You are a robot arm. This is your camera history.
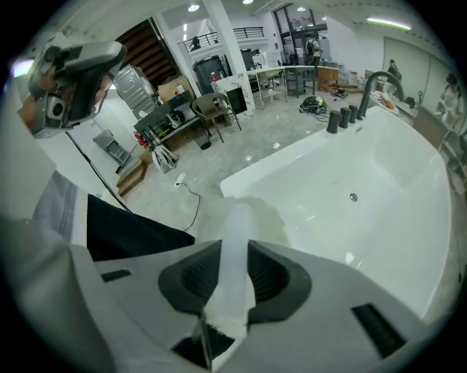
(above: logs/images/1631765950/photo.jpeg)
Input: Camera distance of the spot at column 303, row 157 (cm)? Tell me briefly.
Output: Somewhere near 31 cm.
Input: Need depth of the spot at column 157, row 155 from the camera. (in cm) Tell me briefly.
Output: The depth is 139 cm.
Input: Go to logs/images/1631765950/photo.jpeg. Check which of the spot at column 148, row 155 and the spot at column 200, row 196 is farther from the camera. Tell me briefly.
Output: the spot at column 148, row 155
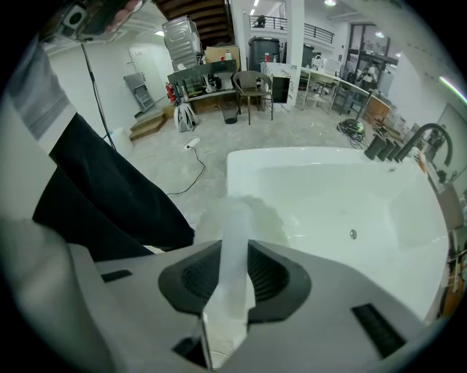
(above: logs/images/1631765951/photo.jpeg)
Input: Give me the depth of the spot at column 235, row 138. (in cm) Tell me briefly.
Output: Roughly 127 cm from the viewpoint.
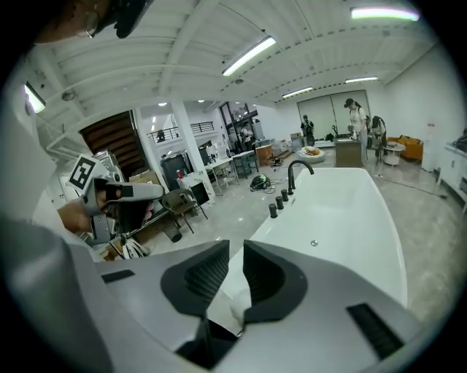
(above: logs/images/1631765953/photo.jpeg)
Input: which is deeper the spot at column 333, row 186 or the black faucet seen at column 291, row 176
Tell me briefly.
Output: The spot at column 333, row 186.
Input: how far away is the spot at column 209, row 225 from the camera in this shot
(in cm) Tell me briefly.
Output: The spot at column 209, row 225 sits about 173 cm away.
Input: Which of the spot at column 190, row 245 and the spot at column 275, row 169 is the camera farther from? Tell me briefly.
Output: The spot at column 275, row 169 is farther.
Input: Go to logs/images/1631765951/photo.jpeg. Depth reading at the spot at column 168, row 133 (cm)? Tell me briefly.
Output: Estimated at 159 cm.
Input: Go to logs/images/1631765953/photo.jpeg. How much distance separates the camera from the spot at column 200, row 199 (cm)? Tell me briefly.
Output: The camera is 214 cm from the spot at column 200, row 199.
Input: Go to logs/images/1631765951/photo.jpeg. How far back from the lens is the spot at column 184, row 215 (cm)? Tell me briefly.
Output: I'd estimate 81 cm.
